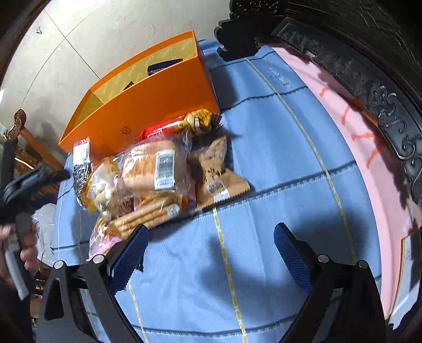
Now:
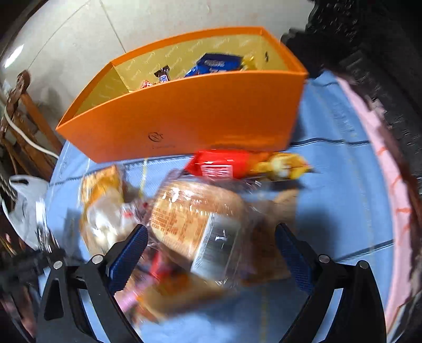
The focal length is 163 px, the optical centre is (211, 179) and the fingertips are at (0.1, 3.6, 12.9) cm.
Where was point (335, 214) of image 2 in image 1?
[269, 151]
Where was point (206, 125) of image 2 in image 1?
[154, 111]
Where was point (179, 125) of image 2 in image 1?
[137, 116]
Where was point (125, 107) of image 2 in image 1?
[103, 115]
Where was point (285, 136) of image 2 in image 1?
[213, 101]
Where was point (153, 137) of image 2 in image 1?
[125, 131]
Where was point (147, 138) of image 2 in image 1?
[121, 133]
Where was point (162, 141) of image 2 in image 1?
[131, 131]
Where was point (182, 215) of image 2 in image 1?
[141, 162]
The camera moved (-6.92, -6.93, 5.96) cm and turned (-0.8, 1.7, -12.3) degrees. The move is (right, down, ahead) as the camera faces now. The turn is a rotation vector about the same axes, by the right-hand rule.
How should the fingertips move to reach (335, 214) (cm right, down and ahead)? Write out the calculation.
Match in image 1: (269, 151)
Lens distortion: too large to triangulate
Depth by eye ≈ 15.2 cm
Right of the camera ≈ 15.0 cm
Down from the camera ≈ 4.3 cm
Offset = (right, down, depth) − fingertips = (15.0, 4.3, 15.2) − (0.1, 3.6, 12.9) = (14.9, 0.7, 2.3) cm
Between the fingers? no
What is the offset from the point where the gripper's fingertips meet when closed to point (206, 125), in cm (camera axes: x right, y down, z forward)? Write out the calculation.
Match in image 1: (154, 111)
Lens distortion: too large to triangulate
Depth by eye ≈ 16.6 cm
Right of the camera = (x − centre x) × depth ÷ focal length = (206 − 211) × 16.6 ÷ 163 = -0.5 cm
Down from the camera = (y − centre y) × depth ÷ focal length = (125 − 179) × 16.6 ÷ 163 = -5.5 cm
Offset = (right, down, depth) − fingertips = (-0.5, -5.5, 16.6) − (0.1, 3.6, 12.9) = (-0.6, -9.1, 3.7) cm
Between the fingers? no
